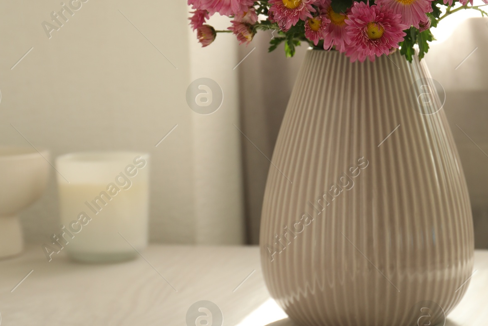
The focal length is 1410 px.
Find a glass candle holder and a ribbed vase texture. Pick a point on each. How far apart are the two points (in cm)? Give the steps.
Glass candle holder: at (103, 204), depth ≈ 131.6 cm
Ribbed vase texture: at (366, 200), depth ≈ 102.3 cm
Offset across the image ≈ 24.0 cm
Depth offset = 131.6 − 102.3 = 29.3 cm
Distance = √(offset across the image² + depth offset²) = √(24.0² + 29.3²) = 37.9 cm
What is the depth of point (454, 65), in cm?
145.3
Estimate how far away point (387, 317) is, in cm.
103.6
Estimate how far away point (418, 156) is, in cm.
103.8
